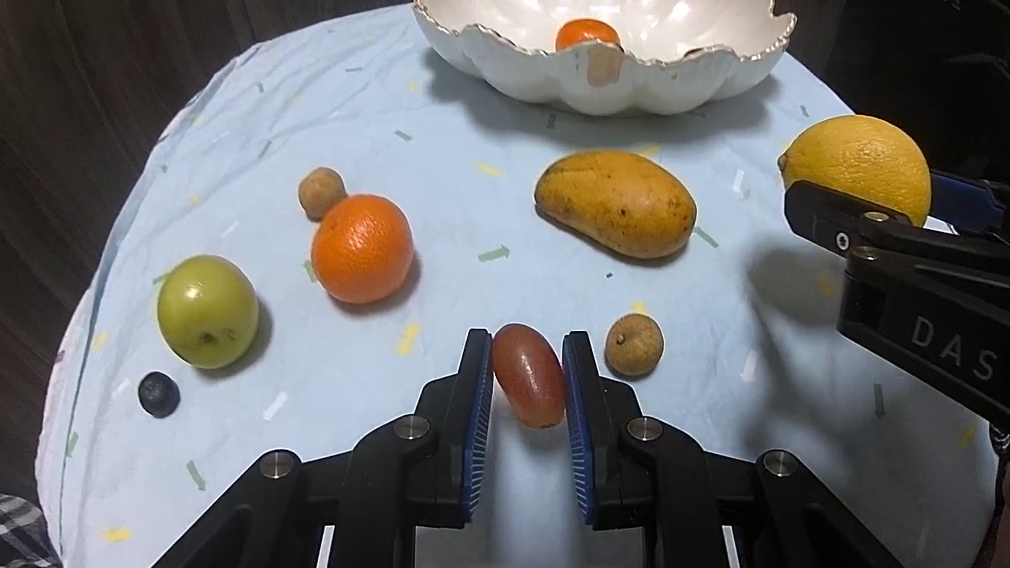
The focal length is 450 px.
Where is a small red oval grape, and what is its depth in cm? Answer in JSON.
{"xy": [526, 383], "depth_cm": 11.1}
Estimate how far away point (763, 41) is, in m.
0.28
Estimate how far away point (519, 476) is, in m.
0.14
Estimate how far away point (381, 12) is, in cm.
43.3
